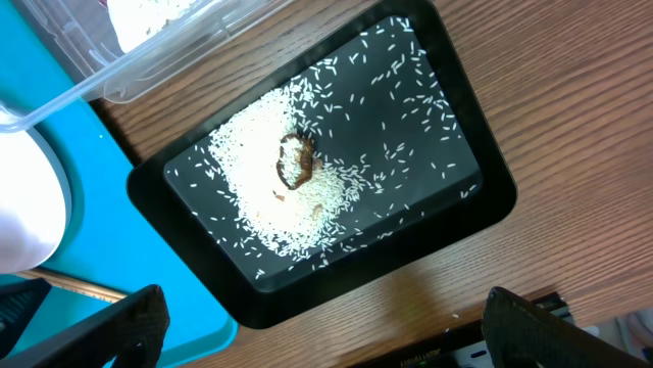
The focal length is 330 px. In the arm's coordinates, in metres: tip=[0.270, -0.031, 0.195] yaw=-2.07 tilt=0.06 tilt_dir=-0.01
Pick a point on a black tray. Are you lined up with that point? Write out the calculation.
Black tray: at (445, 216)
Spot straight below the gripper: (331, 136)
Gap right in the image ≈ 0.103 m
Gap up in the image ≈ -0.070 m
Image right, in the arm's axes = (cos(yaw), sin(yaw)) = (cos(-2.07), sin(-2.07)) = (-0.479, -0.878)
Image up, in the arm's axes = (-sin(yaw), cos(yaw)) = (0.878, -0.479)
Move = gap right × image right + gap up × image up = 0.103 × (-0.479, -0.878) + (-0.070) × (0.878, -0.479) = (-0.111, -0.057) m
Target = tip + move = (0.270, -0.031) + (-0.111, -0.057) = (0.159, -0.088) m
Distance to move = √((-0.111)² + (-0.057)²) = 0.125 m
Lined up (within 0.02 m)? 0.125 ≥ 0.02, so no
